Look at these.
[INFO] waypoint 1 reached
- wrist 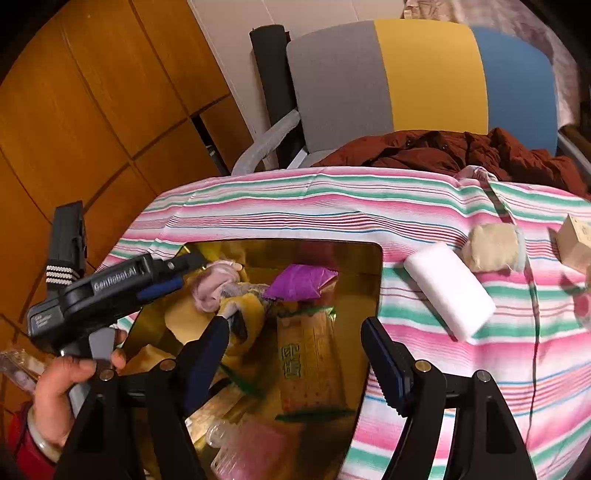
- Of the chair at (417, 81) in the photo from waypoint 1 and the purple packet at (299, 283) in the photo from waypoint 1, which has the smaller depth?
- the purple packet
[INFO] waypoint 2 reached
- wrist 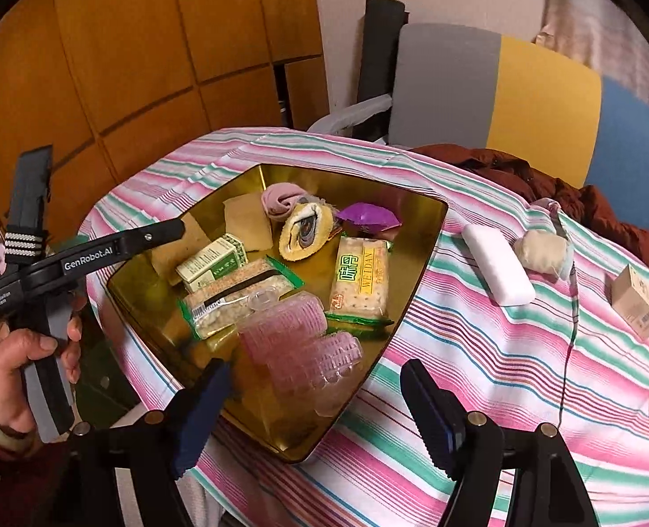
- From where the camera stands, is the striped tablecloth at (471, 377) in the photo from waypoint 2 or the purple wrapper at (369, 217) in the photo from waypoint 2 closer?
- the striped tablecloth
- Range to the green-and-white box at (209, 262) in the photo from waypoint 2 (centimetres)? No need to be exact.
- 25 cm
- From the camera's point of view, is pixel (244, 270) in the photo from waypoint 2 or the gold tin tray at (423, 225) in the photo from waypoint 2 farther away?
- the gold tin tray at (423, 225) in the photo from waypoint 2
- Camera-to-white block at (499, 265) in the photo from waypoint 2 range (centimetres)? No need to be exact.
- 23 cm
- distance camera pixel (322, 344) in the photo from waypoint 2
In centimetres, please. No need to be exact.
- 18 cm
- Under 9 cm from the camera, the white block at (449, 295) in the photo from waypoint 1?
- no
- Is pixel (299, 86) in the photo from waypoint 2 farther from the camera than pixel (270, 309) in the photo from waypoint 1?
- yes
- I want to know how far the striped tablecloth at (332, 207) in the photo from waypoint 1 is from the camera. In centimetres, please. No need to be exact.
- 31 cm
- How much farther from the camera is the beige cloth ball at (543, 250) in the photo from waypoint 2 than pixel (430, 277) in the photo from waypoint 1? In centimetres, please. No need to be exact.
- 6 cm
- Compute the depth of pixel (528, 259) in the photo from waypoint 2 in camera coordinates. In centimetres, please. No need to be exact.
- 24 cm
